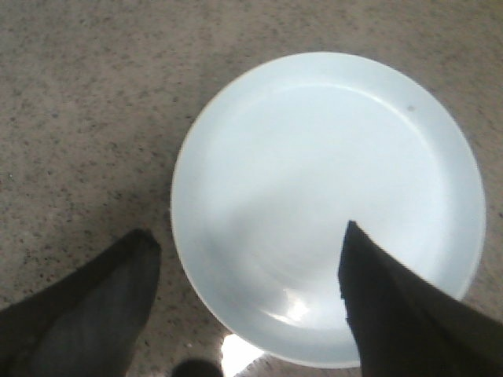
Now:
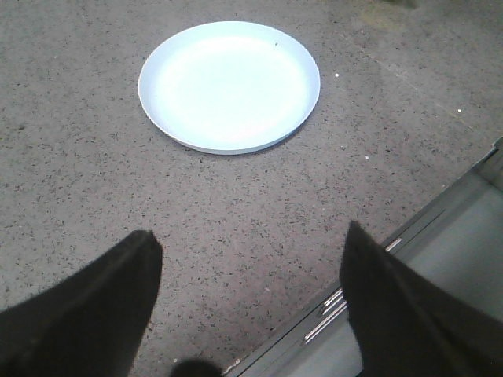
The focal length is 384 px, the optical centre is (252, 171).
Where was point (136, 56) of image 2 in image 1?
[160, 95]
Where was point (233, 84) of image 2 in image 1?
[332, 190]
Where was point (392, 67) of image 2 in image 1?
out of view
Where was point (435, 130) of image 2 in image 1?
out of view
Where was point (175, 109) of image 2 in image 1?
[233, 239]
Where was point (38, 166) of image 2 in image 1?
out of view
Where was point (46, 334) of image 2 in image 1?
on the gripper
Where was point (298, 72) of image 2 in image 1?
[440, 181]
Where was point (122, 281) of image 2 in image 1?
on the gripper
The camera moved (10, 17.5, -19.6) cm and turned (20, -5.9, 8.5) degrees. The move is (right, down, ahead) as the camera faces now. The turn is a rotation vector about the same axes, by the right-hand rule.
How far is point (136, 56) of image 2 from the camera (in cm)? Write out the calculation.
Same point in image 1: (160, 95)
Lens distortion: small
With the camera's turn undone = (160, 95) rotated by (-20, 5.9, -8.5) degrees = (201, 242)
Disparity in y = 242 - 56 = 186 px
Pixels from centre = 242 - 171 = 71 px
Depth = (focal length · move down - pixels from centre · move ahead) / disparity = (384 · 17.5 - 71 · (-19.6)) / 186 = (6720 - (-1391.6)) / 186 = 8111.6 / 186 = 43.6 cm
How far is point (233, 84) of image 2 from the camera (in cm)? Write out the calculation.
Same point in image 1: (332, 190)
Lens distortion: small
With the camera's turn undone = (332, 190) rotated by (-20, 5.9, -8.5) degrees = (396, 318)
Disparity in y = 318 - 84 = 234 px
Pixels from centre = 318 - 171 = 147 px
Depth = (focal length · move down - pixels from centre · move ahead) / disparity = (384 · 17.5 - 147 · (-19.6)) / 234 = (6720 - (-2881.2)) / 234 = 9601.2 / 234 = 41.0 cm
